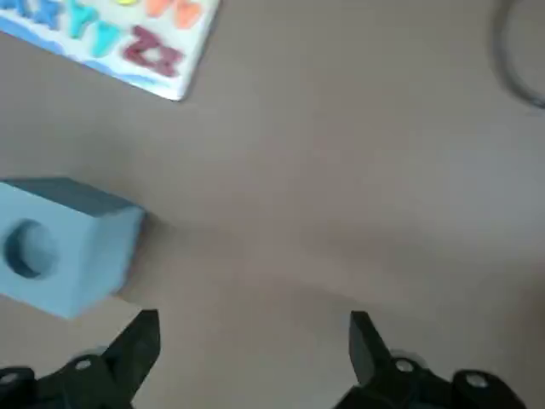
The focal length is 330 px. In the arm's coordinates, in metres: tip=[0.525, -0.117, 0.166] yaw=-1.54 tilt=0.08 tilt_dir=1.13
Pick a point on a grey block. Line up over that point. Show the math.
Grey block: pixel (59, 244)
Spot straight below the gripper: (280, 245)
Gap right in the picture ≈ -0.173 m
Gap up in the picture ≈ 0.013 m
Picture right, in the arm's axes = (cos(yaw), sin(yaw)) = (cos(-1.54), sin(-1.54)) = (0.031, -1.000)
Picture up, in the arm's axes = (-sin(yaw), cos(yaw)) = (1.000, 0.031)
Move = gap right × picture right + gap up × picture up = -0.173 × (0.031, -1.000) + 0.013 × (1.000, 0.031) = (0.008, 0.173) m
Goal = tip + move = (0.525, -0.117) + (0.008, 0.173) = (0.533, 0.056) m
Length of the move = √(0.008² + 0.173²) = 0.173 m
Lined up before the move (within 0.02 m)? 0.173 ≥ 0.02, so no
